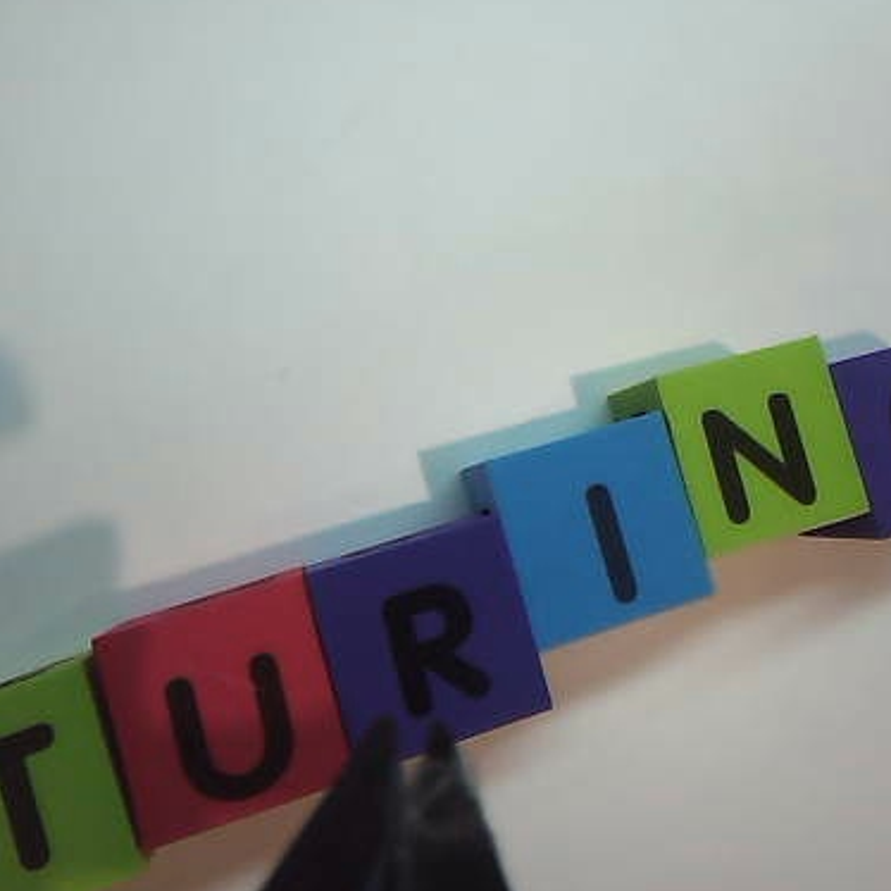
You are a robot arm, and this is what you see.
open gripper how much for the purple block at (422, 615)? Use a full sentence. The purple block at (422, 615) is roughly 1.9 inches across.
How far back from the lens is the red block at (215, 684)? Use a full sentence. The camera is separated from the red block at (215, 684) by 10.2 inches.
Find the true width of the red block at (215, 684). Use a full sentence. Width-wise, the red block at (215, 684) comes in at 2.0 inches.
How far from the camera would you say the purple block at (422, 615) is? Use a full sentence. Along the camera's viewing axis, the purple block at (422, 615) is 10.6 inches out.
